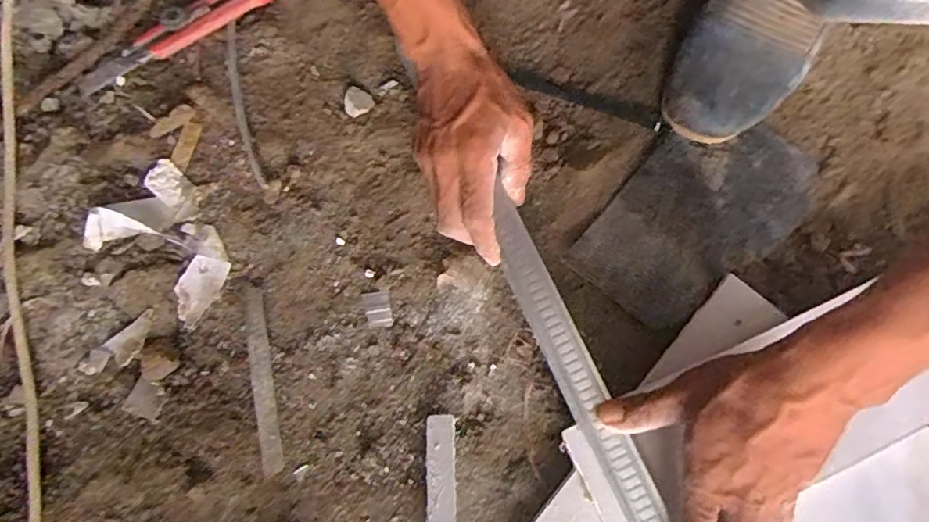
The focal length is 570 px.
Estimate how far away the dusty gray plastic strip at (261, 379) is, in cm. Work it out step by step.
Opposite edges: (251, 283), (274, 474)
True size ≈ 14.1 cm
Size in the image = √((274 - 251)² + (474 - 283)²) = 192 px
Depth = focal length · true size / size in the image = 570 · 14.1 / 192 = 41.9 cm
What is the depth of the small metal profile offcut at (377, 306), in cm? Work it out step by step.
Opposite edges: (377, 291), (377, 327)
True size ≈ 2.7 cm
Size in the image = 327 - 291 = 36 px
Depth = focal length · true size / size in the image = 570 · 2.7 / 36 = 42.8 cm
